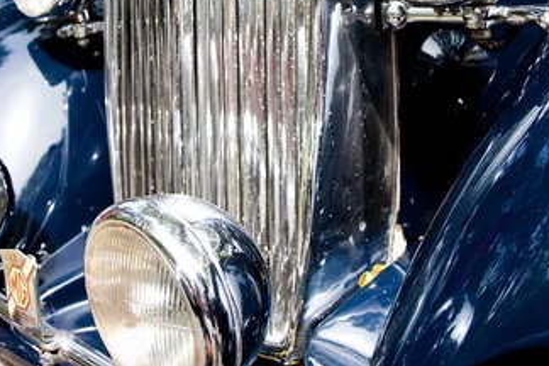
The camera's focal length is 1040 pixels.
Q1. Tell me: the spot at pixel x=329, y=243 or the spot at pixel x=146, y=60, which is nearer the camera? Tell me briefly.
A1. Going with the spot at pixel x=329, y=243.

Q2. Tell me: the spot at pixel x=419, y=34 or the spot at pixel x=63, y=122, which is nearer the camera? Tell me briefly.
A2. Going with the spot at pixel x=419, y=34.

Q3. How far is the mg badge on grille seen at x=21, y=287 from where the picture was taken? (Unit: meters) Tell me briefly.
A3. Looks like 1.049 m.

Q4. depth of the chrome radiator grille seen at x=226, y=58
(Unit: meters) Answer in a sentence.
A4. The chrome radiator grille seen at x=226, y=58 sits about 1.087 m away.

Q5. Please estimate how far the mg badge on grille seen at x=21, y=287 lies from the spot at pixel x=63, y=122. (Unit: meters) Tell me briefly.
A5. roughly 0.340 m

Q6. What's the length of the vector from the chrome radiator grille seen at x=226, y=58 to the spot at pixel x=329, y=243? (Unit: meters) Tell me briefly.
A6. ~0.220 m

